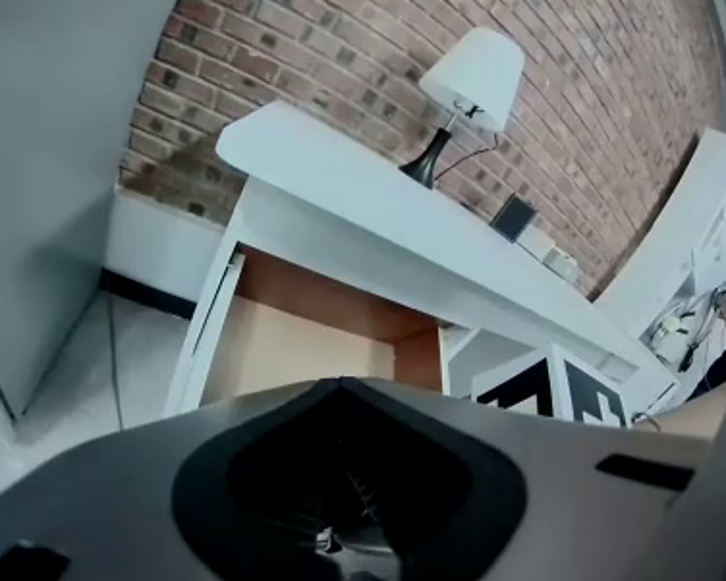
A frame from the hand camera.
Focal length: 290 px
(1) Please report how much more distance separates the camera from pixel x=294, y=60 than from pixel x=103, y=24. Measure in centimetres. Digits only.
Solution: 32.1
(2) Please report how much more distance separates the camera from pixel x=589, y=300 than from the lamp at pixel x=474, y=83. Measure in centimetres. Digits only.
Solution: 105.9
(3) Please report how much more distance separates the camera from pixel x=300, y=203 than from pixel x=331, y=203. Measure in centimetres. Digits only.
Solution: 4.7
(4) For this image, determine the depth of pixel x=419, y=107. Measure in centimetres. Digits only.
Solution: 66.3
(5) Work out how far pixel x=570, y=83 is from the camera's viewpoint. Measure in centimetres. Digits only.
Solution: 70.1
(6) Can you measure pixel x=294, y=60 to pixel x=300, y=203? Measure in centimetres. Digits only.
Solution: 55.8
(7) What's the spatial distance between the lamp at pixel x=474, y=83 and pixel x=419, y=107? Measure in centimetres. Digits only.
Solution: 23.0
